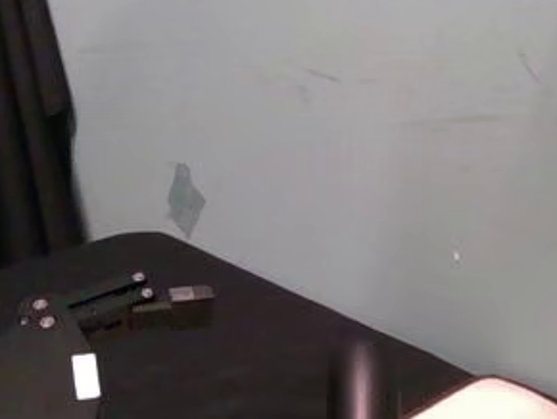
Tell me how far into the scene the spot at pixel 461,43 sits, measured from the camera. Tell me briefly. Roughly 0.454 m from the viewpoint.
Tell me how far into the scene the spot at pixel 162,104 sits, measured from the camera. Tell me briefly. Roughly 0.757 m from the viewpoint.
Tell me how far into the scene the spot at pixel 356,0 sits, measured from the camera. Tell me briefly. Roughly 0.514 m from the viewpoint.
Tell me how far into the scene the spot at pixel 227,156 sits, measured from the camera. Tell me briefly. Roughly 0.688 m from the viewpoint.
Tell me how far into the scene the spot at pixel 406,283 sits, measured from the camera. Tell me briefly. Roughly 0.539 m from the viewpoint.
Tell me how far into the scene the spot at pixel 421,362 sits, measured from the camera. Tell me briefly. Roughly 0.489 m from the viewpoint.
